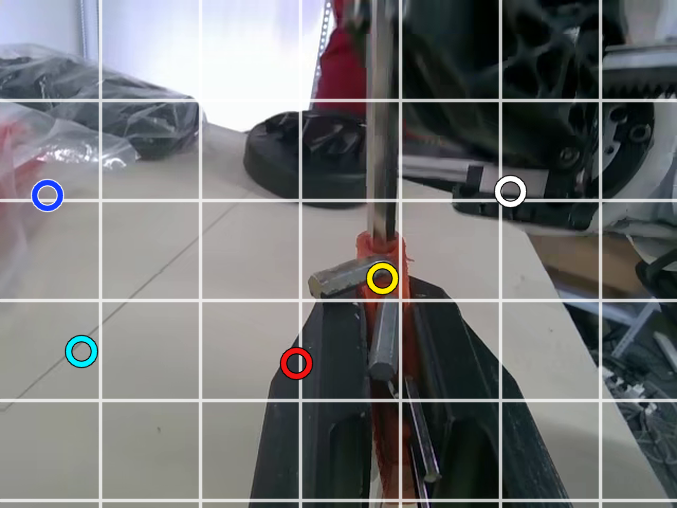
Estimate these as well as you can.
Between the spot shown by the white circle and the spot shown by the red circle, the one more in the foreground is the spot shown by the red circle.
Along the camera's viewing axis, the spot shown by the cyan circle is 25.1 centimetres out.
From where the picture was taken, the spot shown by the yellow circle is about 8.0 centimetres away.
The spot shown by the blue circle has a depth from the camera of 36.9 centimetres.
